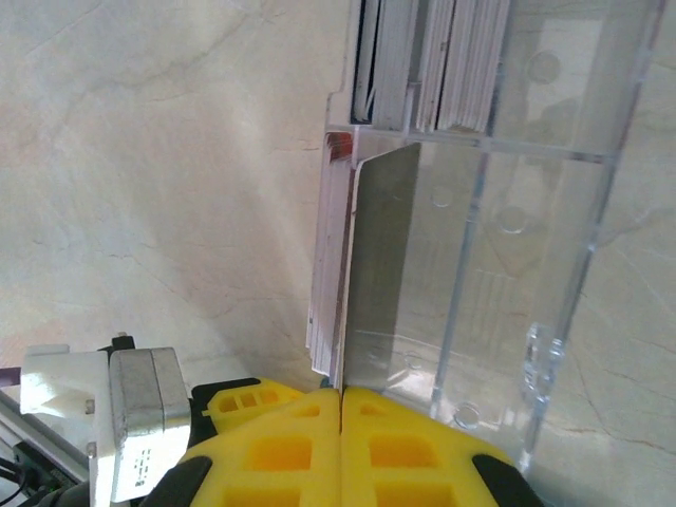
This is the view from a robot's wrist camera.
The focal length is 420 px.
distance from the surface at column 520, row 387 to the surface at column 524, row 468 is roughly 4 cm
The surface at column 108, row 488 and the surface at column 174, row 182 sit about 17 cm from each other.
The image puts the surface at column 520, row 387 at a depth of 18 cm.
